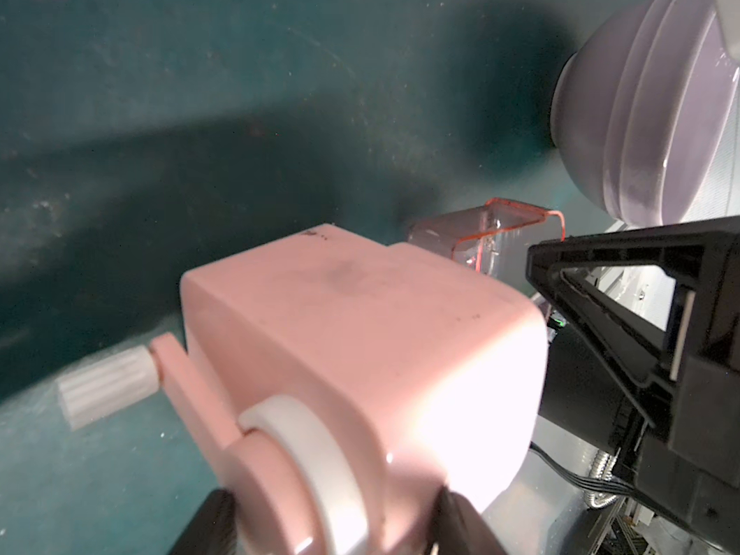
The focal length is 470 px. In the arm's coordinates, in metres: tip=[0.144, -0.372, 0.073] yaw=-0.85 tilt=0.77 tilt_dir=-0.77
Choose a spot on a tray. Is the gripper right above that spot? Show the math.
Tray: pixel (485, 231)
Where the gripper would land: (336, 522)
Offset right in the picture ~ 0.115 m
Offset up in the picture ~ 0.019 m
Picture right, in the arm's axes = (cos(yaw), sin(yaw)) = (cos(-0.85), sin(-0.85)) = (0.660, -0.751)
Picture up, in the arm's axes = (-sin(yaw), cos(yaw)) = (0.751, 0.660)
Move = offset right * picture right + offset up * picture up = 0.115 * (0.660, -0.751) + 0.019 * (0.751, 0.660) = (0.090, -0.074) m
Target = tip + move = (0.144, -0.372) + (0.090, -0.074) = (0.234, -0.446) m
Length of the move = sqrt(0.090**2 + (-0.074)**2) = 0.117 m
Lined up (within 0.02 m)? 0.117 >= 0.02, so no
